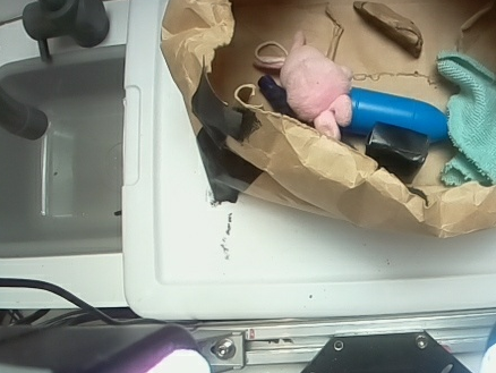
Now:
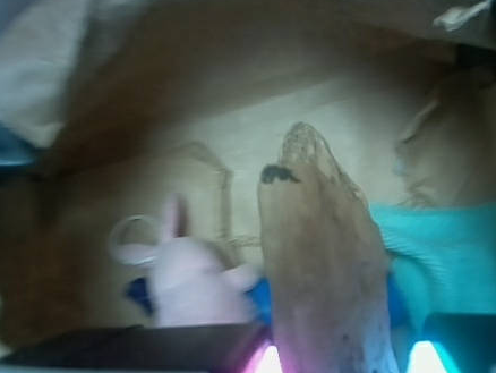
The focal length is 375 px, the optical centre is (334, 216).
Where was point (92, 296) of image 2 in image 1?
[233, 86]
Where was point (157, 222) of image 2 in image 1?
[290, 49]
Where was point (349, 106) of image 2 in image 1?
[430, 6]
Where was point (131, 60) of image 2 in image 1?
out of view
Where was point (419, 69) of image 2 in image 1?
out of view
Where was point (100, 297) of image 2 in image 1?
[238, 88]
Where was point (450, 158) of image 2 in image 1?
[490, 51]
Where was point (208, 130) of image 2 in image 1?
[338, 1]
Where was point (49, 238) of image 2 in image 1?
hidden
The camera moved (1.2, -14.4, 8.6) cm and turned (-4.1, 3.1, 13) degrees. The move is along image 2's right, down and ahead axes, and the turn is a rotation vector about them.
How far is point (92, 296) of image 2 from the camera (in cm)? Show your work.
Match in image 1: (233, 86)
Lens distortion: too large to triangulate
Estimated depth ~ 19.5 cm
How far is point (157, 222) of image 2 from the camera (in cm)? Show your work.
Match in image 1: (290, 49)
Lens distortion: small
Corrected for the turn = (290, 49) rotated by (4.1, -3.1, -13) degrees = (226, 31)
Parallax in y = 31 - 222 = -191 px
Pixels from centre = 31 - 216 = -185 px
Depth = (focal length * move down - pixels from centre * move ahead) / parallax = (375 * (-14.4) - (-185) * 8.6) / (-191) = (-5400 - (-1591)) / (-191) = -3809 / (-191) = 19.9 cm
